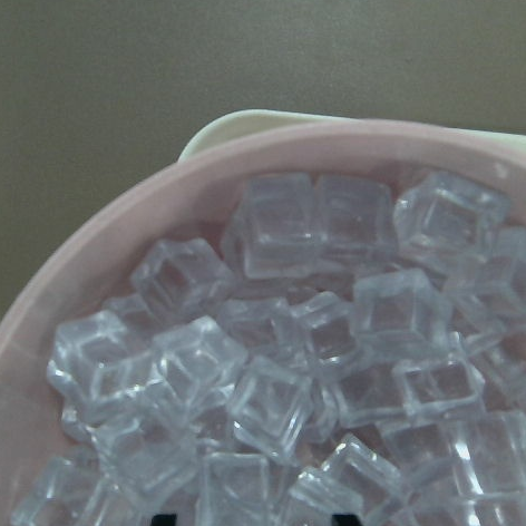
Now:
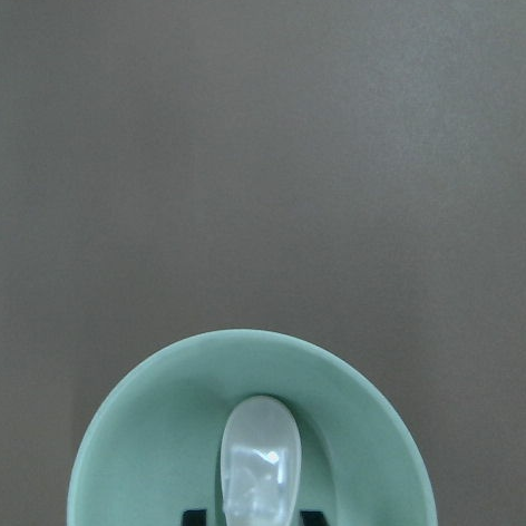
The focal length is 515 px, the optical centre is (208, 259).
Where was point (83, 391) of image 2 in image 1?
out of view
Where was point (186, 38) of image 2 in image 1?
out of view
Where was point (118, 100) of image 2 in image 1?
out of view
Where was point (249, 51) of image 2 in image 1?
out of view
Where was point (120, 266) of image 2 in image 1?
out of view
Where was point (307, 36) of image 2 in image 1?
out of view
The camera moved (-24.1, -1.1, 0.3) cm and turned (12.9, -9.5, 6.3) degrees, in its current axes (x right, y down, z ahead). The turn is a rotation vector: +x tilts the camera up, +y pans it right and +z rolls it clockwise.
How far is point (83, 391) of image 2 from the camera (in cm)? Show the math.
Same point in image 1: out of view, so can't triangulate
Depth by eye ≈ 26.7 cm
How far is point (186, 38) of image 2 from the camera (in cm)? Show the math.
Same point in image 1: out of view, so can't triangulate
Depth by eye ≈ 30.5 cm
